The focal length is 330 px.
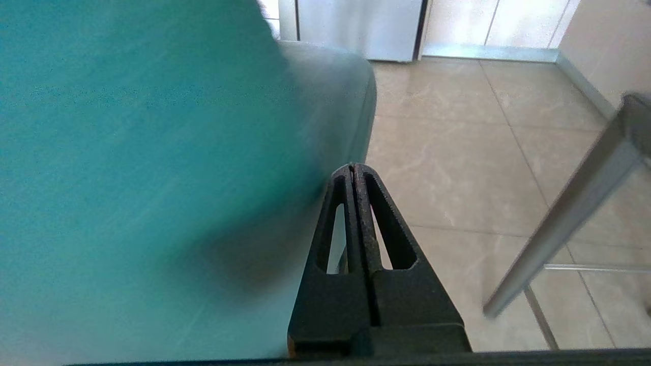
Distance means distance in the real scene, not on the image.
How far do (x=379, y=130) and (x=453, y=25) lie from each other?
0.834 meters

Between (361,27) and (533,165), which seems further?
(361,27)

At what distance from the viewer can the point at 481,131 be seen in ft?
4.409

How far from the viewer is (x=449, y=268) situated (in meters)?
0.875

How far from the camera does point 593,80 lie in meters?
1.458

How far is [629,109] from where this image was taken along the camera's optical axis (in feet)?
1.326

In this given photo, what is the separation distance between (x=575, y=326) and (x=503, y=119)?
91.2 cm

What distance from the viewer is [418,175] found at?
3.757ft

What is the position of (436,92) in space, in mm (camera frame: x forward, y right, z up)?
(1581, 517, 448)

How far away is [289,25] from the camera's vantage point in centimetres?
172.8

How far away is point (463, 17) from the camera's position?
5.443 feet

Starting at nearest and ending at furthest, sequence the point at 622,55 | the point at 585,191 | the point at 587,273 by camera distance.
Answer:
1. the point at 585,191
2. the point at 587,273
3. the point at 622,55

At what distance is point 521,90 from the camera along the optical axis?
1.589 m

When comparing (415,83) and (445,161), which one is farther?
(415,83)

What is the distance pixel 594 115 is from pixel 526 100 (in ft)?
0.912

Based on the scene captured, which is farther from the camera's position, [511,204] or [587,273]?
[511,204]

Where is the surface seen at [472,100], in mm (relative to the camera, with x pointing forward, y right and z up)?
(1522, 671, 391)

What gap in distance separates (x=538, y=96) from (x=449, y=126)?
1.833 feet

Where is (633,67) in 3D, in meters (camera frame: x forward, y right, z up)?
(1.232, 1.156, 0.443)

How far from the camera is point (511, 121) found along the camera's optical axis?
1393 millimetres

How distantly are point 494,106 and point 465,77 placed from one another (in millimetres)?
296

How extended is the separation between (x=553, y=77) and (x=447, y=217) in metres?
1.247

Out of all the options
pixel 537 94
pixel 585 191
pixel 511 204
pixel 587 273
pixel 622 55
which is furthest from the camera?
pixel 537 94
